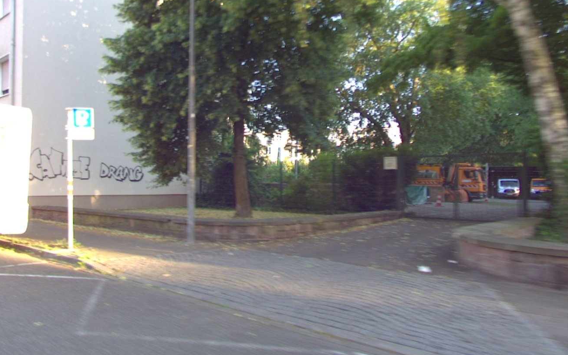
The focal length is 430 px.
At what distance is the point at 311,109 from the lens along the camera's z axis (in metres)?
13.0

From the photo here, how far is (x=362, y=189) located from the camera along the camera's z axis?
53.9 ft

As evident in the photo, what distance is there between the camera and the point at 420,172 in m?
16.7

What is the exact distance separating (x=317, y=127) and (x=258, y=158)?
247 inches

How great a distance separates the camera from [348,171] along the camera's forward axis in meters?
16.5

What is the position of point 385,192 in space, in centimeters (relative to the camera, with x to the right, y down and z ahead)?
(364, 53, 1609)

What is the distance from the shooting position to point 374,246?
29.9ft

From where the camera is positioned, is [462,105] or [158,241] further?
[462,105]

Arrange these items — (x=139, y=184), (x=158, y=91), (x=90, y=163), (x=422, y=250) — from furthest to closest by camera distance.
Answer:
1. (x=139, y=184)
2. (x=90, y=163)
3. (x=158, y=91)
4. (x=422, y=250)

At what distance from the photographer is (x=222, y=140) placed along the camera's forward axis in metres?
15.5

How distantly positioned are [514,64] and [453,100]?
1309cm

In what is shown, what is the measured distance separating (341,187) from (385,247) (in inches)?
320

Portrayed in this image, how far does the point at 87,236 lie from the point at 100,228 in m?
1.61

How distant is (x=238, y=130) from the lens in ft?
45.0

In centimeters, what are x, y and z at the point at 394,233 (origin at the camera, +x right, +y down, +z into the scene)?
(275, 135, 1123)

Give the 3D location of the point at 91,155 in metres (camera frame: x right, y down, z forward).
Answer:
(-7.94, -0.90, 17.26)

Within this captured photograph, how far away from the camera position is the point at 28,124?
364 inches

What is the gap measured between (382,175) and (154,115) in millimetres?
8504

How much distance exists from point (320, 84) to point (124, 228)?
22.3 ft

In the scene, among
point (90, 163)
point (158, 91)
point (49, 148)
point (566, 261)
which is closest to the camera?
point (566, 261)

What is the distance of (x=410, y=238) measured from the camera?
10.3 meters

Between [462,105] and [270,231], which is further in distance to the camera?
[462,105]

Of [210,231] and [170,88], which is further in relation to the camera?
[170,88]
